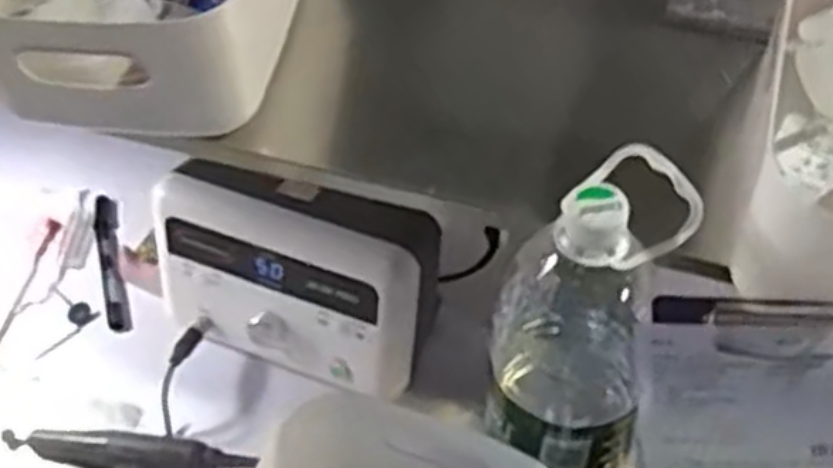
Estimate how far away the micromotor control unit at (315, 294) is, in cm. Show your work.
Opposite edges: (156, 247), (436, 312)
Physical span across the line of sight ≈ 22.8 cm
Apparent span = √((436 - 156)² + (312 - 247)²) = 287 px
Focal length ≈ 970 px
Depth = focal length × physical span / apparent span = 970 × 22.8 / 287 = 77.1 cm
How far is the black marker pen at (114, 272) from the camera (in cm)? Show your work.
Opposite edges: (102, 194), (120, 333)
Physical span across the line of sight ≈ 12.6 cm
Apparent span = √((120 - 102)² + (333 - 194)²) = 140 px
Depth = focal length × physical span / apparent span = 970 × 12.6 / 140 = 87.3 cm
